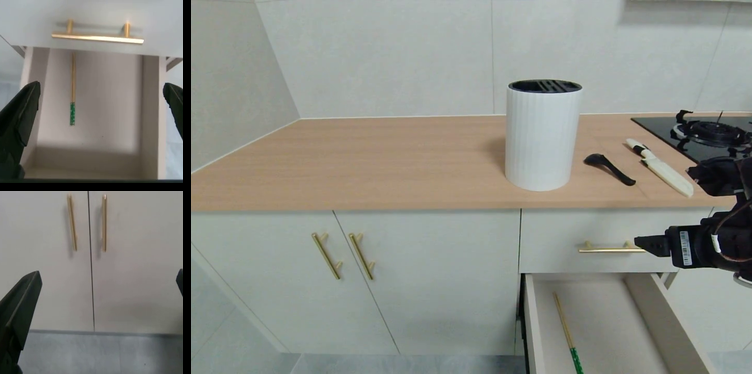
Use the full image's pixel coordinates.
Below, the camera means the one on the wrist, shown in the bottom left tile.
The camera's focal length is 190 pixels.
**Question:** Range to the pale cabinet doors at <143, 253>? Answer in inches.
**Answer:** Maybe 21.3in.

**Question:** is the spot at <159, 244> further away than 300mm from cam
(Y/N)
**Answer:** Y

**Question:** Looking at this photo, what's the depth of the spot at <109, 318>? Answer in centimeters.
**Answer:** Looks like 76.3cm.

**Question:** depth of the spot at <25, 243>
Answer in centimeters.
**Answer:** Roughly 53.8cm from the viewpoint.

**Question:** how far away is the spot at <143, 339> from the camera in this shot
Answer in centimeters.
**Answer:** Close to 90.2cm.

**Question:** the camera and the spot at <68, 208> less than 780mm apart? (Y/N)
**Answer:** Y

